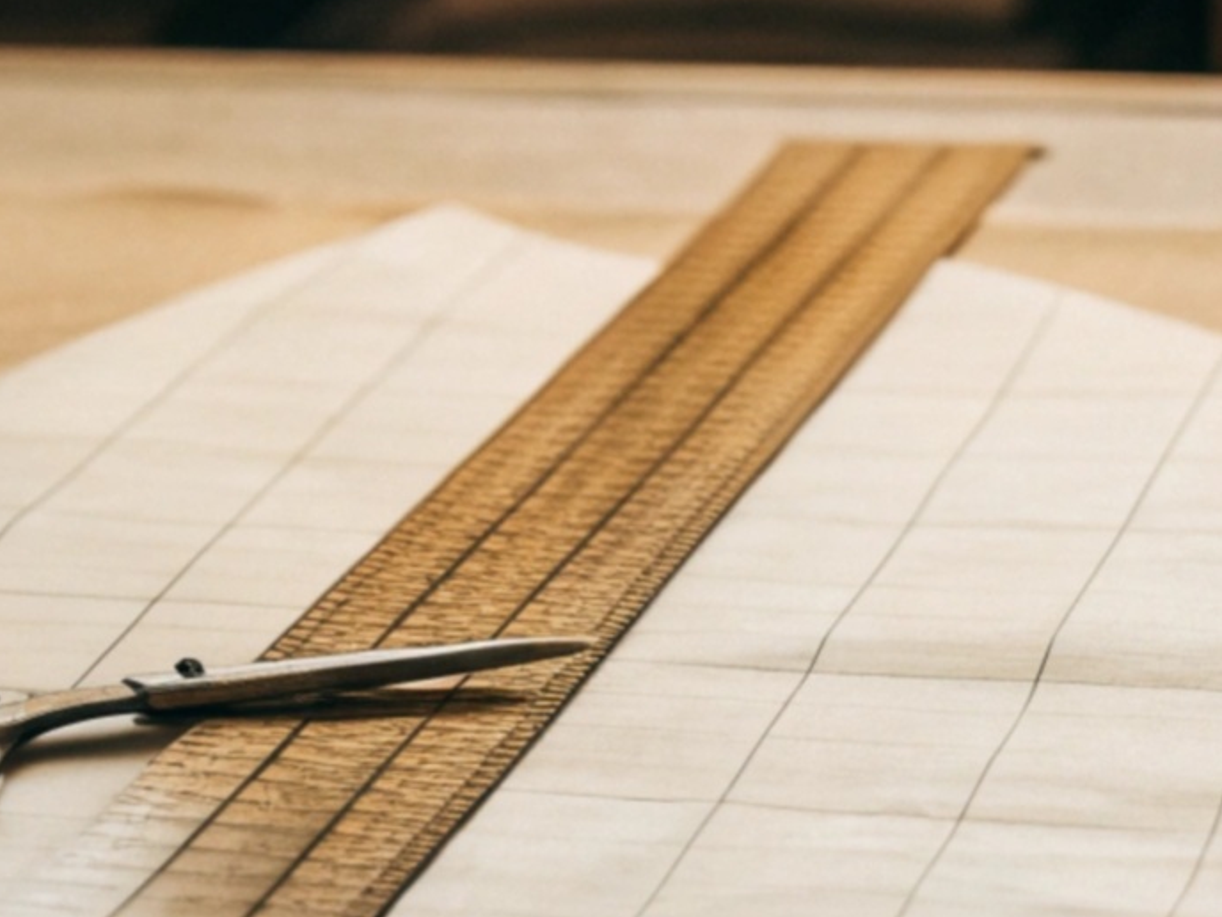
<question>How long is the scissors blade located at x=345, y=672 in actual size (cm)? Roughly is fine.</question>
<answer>9 centimeters</answer>
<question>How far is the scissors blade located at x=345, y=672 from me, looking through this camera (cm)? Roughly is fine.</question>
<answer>81 centimeters</answer>
